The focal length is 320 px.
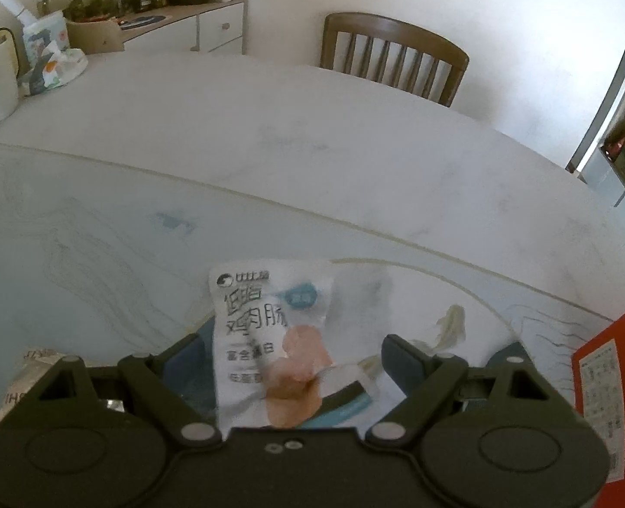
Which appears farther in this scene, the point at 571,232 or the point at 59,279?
the point at 571,232

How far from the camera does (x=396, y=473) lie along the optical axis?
0.140 feet

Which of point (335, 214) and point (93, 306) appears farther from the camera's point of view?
point (335, 214)

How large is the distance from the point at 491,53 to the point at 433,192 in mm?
907

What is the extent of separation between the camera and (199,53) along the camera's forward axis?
1.401ft

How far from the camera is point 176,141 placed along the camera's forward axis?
26.5 cm

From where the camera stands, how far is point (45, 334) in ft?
0.456

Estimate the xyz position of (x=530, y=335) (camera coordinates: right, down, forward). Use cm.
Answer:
(16.0, 5.7, 19.1)

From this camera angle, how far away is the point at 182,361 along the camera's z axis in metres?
0.104

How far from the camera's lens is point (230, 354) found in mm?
148

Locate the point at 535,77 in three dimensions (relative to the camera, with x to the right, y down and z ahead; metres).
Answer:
(0.748, -0.588, 0.761)

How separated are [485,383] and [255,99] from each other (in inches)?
13.74

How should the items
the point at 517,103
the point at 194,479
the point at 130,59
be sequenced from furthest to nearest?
1. the point at 517,103
2. the point at 130,59
3. the point at 194,479

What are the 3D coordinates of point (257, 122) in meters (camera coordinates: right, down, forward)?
(-0.053, -0.130, 0.298)

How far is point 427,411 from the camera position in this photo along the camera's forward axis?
0.062m

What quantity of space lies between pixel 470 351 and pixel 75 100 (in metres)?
0.521

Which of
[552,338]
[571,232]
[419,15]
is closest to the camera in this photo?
[552,338]

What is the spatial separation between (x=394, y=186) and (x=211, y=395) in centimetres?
21.1

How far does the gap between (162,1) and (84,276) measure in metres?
0.975

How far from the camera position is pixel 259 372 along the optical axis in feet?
0.460

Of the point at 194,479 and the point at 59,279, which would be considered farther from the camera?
the point at 59,279

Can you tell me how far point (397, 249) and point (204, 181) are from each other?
0.499 feet

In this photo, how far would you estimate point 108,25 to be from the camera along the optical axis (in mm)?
409
